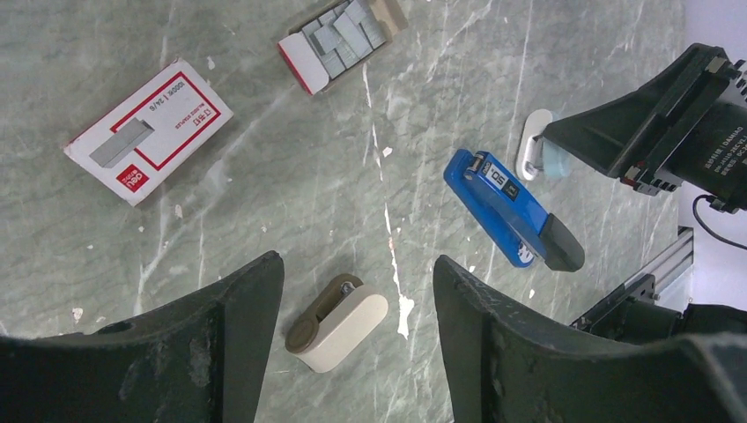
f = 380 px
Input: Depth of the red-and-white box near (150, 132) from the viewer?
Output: 18.1 centimeters
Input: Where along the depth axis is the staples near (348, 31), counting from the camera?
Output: 24.0 centimeters
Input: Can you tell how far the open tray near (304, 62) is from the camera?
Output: 21.9 centimeters
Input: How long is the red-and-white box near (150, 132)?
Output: 6.8 centimeters
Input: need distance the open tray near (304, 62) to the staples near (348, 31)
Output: 4.2 centimeters
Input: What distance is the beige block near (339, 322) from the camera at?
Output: 23.1 centimeters
